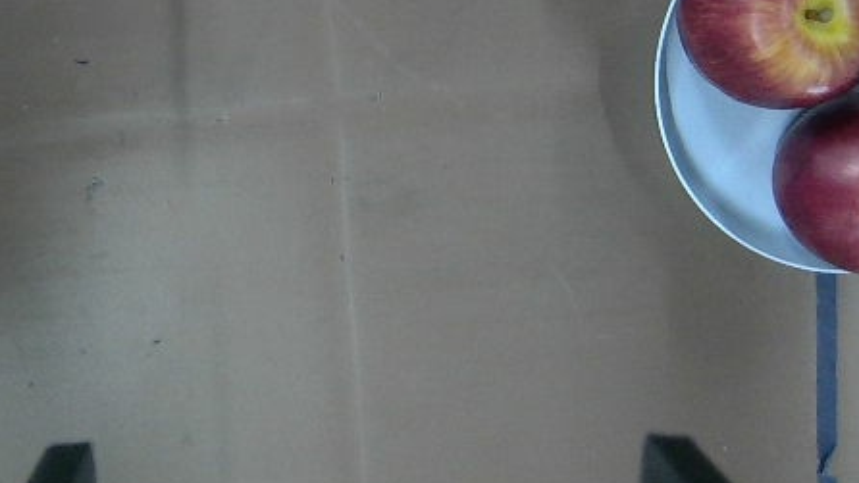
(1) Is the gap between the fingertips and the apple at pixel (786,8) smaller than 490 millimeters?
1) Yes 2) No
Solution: 1) Yes
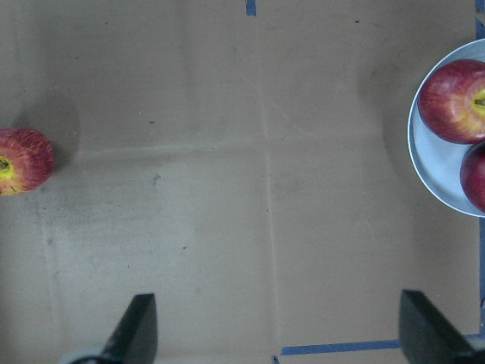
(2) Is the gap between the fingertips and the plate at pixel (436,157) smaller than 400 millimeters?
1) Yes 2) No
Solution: 1) Yes
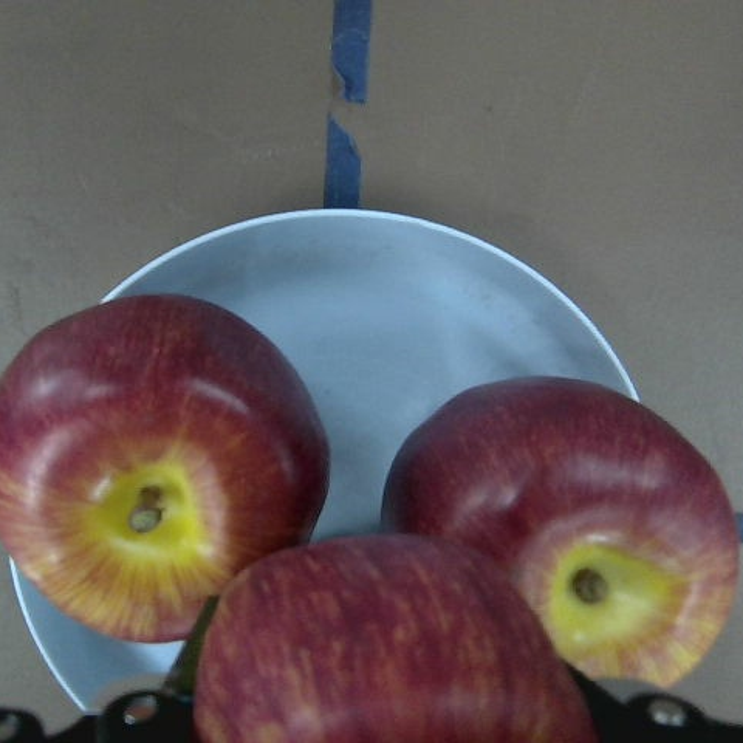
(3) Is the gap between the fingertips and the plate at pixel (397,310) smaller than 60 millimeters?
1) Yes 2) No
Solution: 2) No
